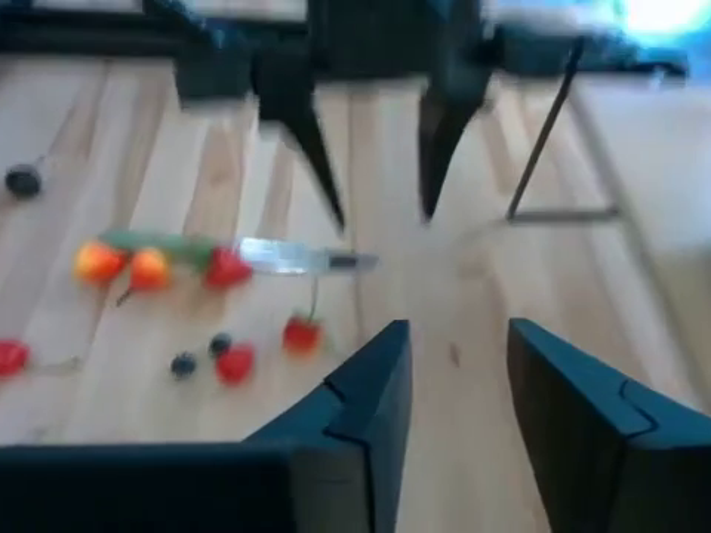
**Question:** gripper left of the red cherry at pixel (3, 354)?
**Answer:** No.

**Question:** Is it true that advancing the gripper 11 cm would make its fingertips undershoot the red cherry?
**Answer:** Yes.

